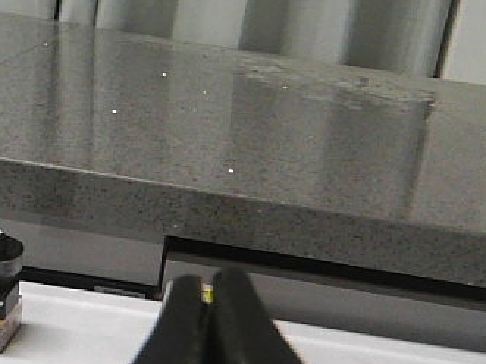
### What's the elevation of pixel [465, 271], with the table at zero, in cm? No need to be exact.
Around 7 cm.

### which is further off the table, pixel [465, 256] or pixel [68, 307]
Pixel [465, 256].

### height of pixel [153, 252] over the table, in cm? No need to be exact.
Around 4 cm.

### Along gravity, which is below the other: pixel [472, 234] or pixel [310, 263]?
Pixel [310, 263].

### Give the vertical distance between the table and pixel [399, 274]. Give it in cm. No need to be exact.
Around 5 cm.

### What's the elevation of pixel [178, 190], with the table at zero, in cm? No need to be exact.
Around 9 cm.

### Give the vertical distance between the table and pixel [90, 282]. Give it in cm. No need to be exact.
Around 0 cm.

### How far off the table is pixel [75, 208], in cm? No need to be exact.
Around 7 cm.

